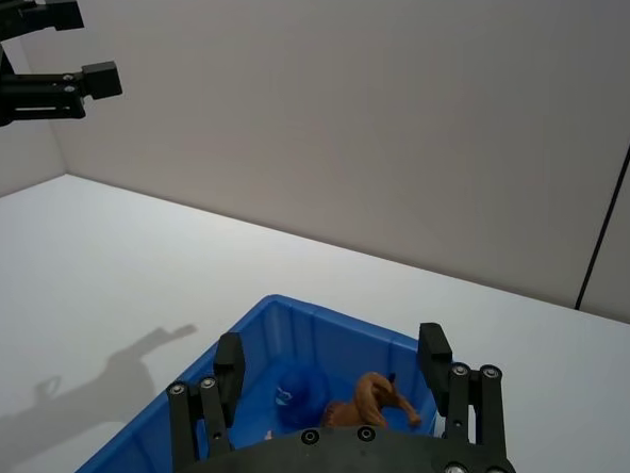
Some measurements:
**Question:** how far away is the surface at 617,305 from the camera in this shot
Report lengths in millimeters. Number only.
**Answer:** 439

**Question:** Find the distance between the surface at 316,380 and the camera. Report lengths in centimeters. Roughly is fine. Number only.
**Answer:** 35

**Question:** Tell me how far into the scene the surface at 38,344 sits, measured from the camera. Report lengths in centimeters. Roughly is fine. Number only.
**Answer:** 46

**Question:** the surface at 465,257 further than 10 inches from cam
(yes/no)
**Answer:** yes

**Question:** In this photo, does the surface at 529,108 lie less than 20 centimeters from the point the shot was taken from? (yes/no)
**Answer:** no

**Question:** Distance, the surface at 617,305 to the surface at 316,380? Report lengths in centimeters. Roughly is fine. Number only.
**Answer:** 34

